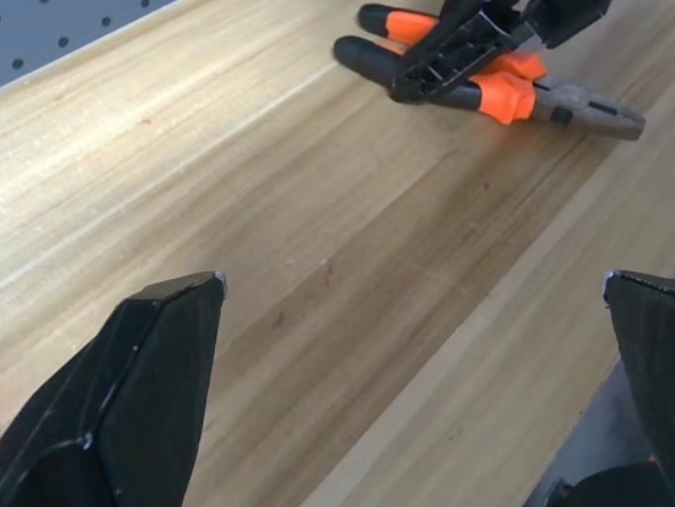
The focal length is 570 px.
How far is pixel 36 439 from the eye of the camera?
0.063 meters

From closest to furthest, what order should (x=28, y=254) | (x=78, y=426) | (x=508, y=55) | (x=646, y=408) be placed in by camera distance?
(x=78, y=426) < (x=646, y=408) < (x=28, y=254) < (x=508, y=55)

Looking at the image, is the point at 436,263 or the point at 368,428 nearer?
the point at 368,428

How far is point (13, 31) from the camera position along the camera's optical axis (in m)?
0.261

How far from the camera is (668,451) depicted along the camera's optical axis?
83 millimetres

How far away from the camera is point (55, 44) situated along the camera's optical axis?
279mm

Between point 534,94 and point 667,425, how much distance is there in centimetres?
21.5

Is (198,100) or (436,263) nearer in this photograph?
(436,263)

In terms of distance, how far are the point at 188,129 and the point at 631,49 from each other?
25.7cm

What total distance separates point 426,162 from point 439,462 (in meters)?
0.134

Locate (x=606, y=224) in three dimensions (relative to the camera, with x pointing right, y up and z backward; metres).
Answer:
(0.122, 0.013, -0.252)

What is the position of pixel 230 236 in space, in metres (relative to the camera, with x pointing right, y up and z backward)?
(-0.044, 0.007, -0.237)

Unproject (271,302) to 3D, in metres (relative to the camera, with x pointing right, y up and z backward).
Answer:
(-0.025, -0.019, -0.223)

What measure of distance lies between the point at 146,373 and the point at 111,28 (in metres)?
0.274

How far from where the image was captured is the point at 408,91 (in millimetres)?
275

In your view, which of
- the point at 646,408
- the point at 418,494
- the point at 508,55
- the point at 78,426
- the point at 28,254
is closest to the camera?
the point at 78,426

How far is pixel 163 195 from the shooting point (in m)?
0.246

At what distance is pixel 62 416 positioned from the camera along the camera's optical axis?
0.065 meters

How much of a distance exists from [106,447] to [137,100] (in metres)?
0.241

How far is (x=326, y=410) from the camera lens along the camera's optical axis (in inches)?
7.97

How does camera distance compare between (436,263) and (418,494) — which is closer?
(418,494)

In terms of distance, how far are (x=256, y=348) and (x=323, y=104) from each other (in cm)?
13.0

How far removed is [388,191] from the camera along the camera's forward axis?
0.835 feet
